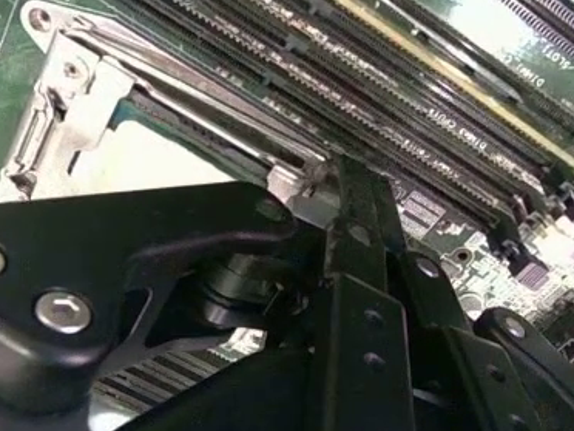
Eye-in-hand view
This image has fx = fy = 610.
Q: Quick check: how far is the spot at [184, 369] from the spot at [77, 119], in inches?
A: ~3.6 inches
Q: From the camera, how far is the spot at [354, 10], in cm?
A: ~14.1 centimeters
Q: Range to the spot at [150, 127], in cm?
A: ~15.7 centimeters
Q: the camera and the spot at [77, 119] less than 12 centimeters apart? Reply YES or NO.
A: NO
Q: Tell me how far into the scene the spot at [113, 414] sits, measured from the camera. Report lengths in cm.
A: ~22.2 centimeters
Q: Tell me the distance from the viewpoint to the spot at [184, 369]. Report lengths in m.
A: ~0.206 meters
